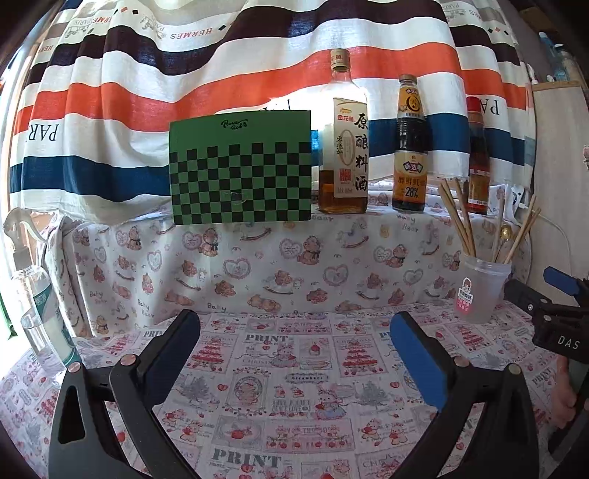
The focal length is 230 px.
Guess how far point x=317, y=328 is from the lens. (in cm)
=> 29.0 centimeters.
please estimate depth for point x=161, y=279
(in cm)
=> 28.8 centimeters.
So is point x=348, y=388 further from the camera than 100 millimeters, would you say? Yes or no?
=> Yes.
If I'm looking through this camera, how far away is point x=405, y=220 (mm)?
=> 291 millimeters.
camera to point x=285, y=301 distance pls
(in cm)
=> 31.4 centimeters.
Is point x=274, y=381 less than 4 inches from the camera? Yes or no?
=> No.
